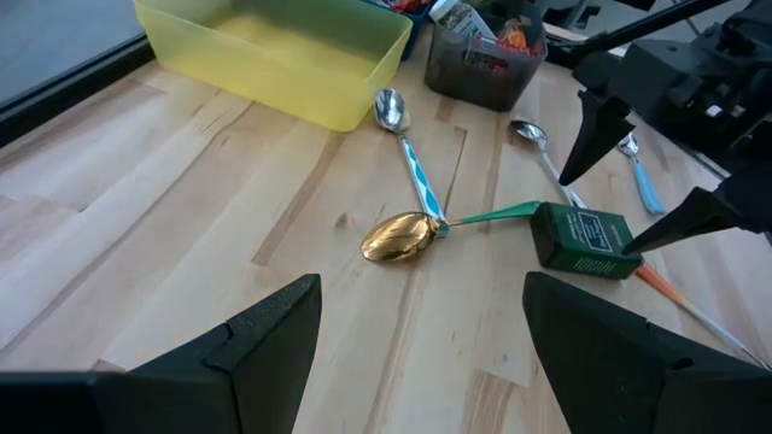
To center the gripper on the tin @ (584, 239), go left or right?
right
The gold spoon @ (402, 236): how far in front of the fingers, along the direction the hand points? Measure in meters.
about 0.199 m
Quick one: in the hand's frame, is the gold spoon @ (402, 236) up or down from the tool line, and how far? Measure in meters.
0.066 m down
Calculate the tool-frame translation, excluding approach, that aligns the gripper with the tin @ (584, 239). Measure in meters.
0.157 m right and 0.074 m down
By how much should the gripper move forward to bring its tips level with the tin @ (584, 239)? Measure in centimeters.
about 21.3 cm
